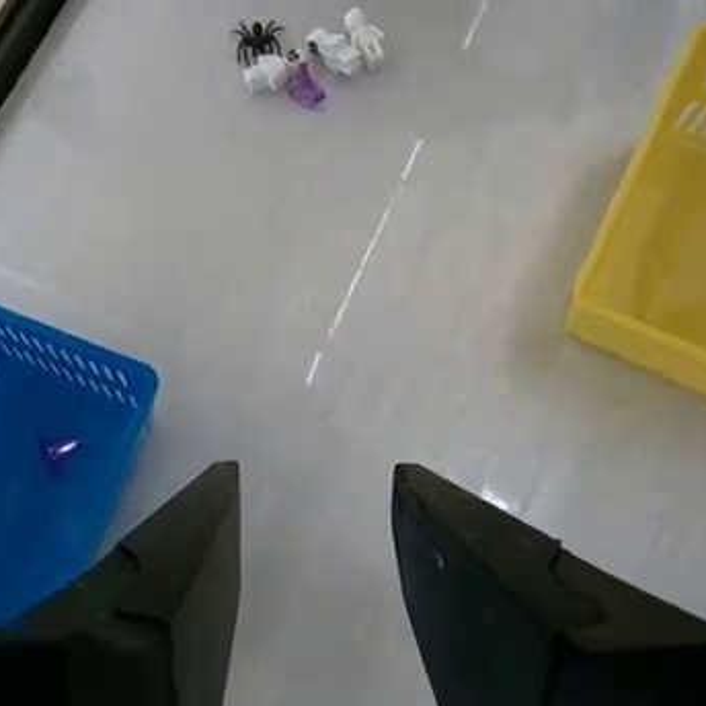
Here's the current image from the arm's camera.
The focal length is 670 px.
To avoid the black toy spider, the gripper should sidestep right.
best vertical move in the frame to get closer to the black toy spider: up
